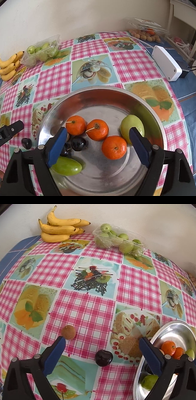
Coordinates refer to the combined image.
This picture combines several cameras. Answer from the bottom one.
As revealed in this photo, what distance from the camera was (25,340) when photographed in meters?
0.14

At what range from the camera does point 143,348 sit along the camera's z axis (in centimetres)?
8.9

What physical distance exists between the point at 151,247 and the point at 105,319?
39.5 cm

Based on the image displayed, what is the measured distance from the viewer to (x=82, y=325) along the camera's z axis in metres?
0.17

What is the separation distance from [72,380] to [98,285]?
20.3 cm

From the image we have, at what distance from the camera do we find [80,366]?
0.13 m

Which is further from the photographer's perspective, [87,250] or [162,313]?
[87,250]

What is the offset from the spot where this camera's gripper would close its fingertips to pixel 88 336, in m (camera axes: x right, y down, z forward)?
(-0.022, 0.015, 0.031)

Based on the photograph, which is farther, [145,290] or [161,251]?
[161,251]

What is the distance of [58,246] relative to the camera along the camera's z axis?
0.28 meters

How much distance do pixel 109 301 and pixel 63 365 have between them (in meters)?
0.15

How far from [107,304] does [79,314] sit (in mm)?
59

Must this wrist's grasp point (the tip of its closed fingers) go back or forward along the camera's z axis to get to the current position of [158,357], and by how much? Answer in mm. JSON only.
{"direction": "back", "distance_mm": 67}

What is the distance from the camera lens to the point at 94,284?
0.684ft

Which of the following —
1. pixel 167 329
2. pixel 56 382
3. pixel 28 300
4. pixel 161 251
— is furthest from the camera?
pixel 161 251

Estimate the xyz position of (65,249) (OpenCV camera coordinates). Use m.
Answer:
(-0.113, -0.183, 0.267)

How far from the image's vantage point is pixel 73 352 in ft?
0.46

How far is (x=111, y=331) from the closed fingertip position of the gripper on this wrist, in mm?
43

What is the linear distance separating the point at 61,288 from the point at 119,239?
0.701 feet

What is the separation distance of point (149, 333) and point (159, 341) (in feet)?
0.10

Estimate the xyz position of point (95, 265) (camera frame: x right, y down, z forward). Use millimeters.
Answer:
(-8, -98, 235)

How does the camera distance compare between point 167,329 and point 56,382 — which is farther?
point 167,329

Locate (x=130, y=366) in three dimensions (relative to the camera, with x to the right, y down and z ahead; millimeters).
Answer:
(60, 119, 134)

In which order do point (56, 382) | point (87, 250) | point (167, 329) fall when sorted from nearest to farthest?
1. point (56, 382)
2. point (167, 329)
3. point (87, 250)

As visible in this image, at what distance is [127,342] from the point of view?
0.513 ft

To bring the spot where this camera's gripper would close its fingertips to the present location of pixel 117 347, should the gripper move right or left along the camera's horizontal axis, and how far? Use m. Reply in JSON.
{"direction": "right", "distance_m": 0.031}

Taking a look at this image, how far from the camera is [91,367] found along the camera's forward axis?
0.13m
